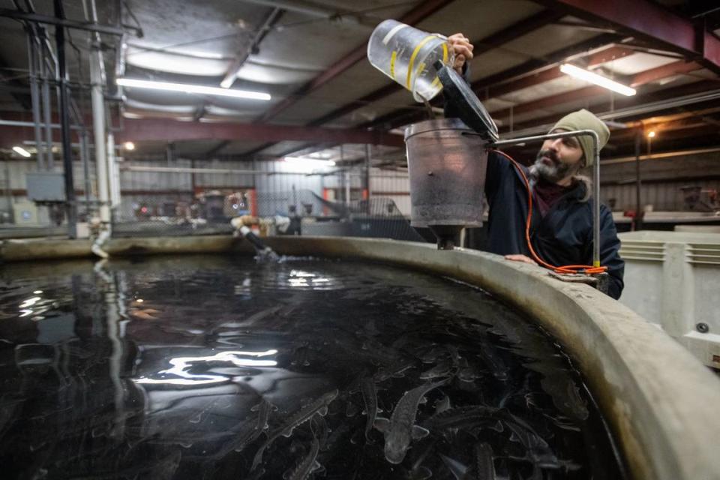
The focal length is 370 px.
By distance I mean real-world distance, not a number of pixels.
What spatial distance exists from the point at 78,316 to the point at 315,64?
622cm

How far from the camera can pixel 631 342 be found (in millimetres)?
809

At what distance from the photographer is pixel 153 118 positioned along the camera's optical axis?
9961mm

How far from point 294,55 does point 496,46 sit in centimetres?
334

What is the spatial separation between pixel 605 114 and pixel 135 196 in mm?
17491

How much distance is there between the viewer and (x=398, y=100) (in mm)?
9062

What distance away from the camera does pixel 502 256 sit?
2.19 metres

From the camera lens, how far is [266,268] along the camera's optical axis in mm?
3730

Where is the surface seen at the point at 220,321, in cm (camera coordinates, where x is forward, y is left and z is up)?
(189, 71, -41)

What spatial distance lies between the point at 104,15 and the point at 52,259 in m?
3.42

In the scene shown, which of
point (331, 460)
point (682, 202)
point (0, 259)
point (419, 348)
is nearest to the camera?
point (331, 460)

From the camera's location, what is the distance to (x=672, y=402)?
0.58 metres

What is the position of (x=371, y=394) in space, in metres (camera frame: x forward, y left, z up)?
(1.11, -0.03, -0.47)

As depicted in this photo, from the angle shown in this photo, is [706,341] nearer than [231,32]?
Yes

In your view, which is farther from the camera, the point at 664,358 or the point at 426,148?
the point at 426,148

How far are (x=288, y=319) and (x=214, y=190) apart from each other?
50.6 feet

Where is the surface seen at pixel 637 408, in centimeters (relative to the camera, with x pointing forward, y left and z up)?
(69, -52, -31)

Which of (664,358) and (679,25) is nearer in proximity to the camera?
(664,358)

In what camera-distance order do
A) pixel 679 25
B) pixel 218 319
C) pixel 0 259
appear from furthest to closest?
pixel 679 25 > pixel 0 259 > pixel 218 319

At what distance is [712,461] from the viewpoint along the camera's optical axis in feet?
1.57

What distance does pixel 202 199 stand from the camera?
11891 mm

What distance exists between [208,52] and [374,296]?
5826 mm

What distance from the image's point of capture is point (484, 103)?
870 centimetres
